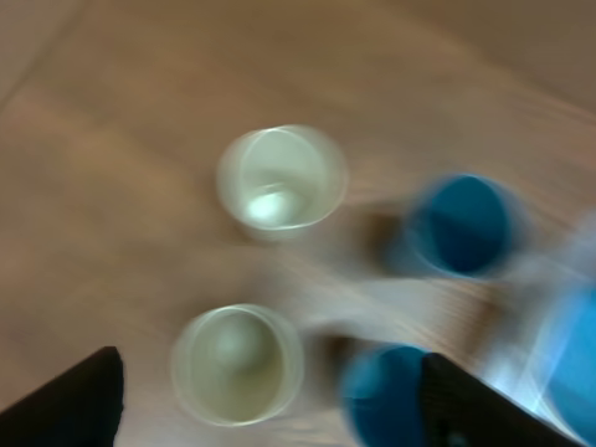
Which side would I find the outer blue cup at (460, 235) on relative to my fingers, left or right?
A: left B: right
B
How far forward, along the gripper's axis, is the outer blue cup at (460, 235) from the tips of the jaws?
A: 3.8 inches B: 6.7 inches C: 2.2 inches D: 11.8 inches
D
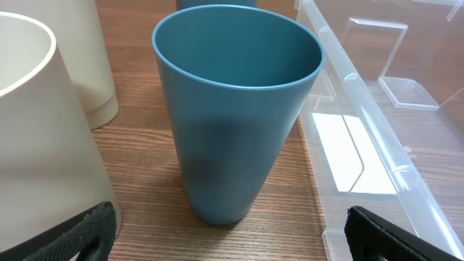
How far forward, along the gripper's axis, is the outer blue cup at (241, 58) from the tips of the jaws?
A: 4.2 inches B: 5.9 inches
A
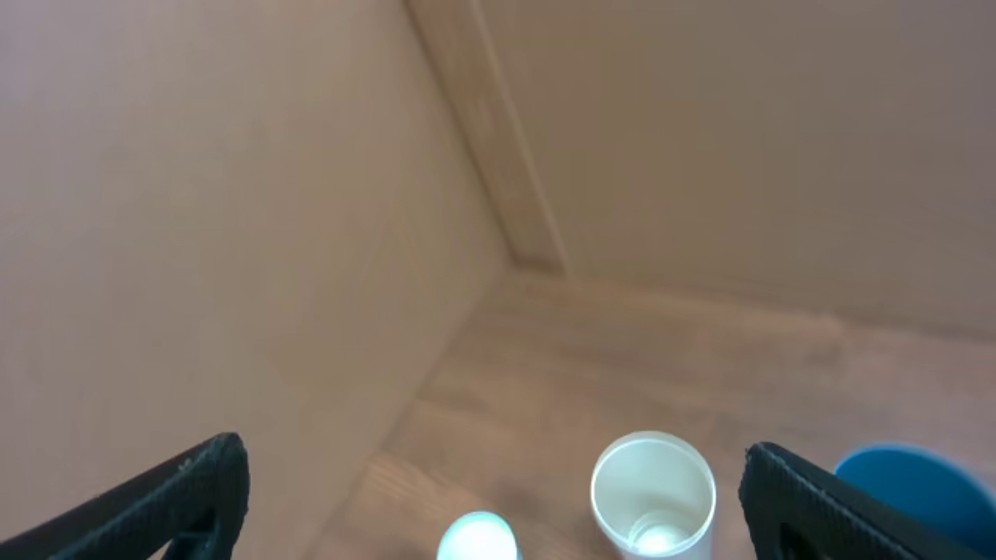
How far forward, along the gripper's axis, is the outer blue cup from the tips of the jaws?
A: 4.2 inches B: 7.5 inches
B
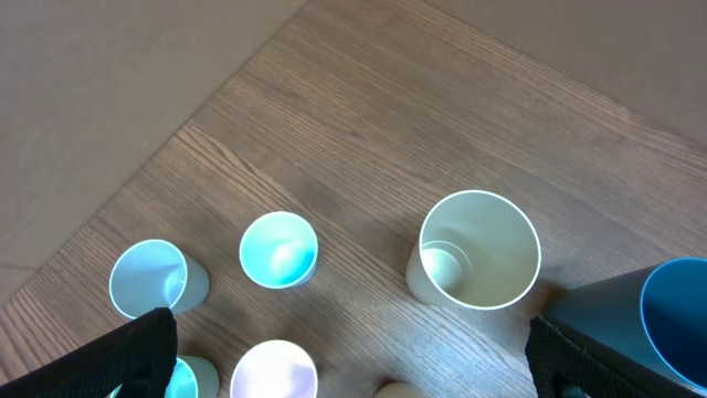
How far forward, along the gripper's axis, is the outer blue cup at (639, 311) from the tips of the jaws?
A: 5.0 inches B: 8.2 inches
A
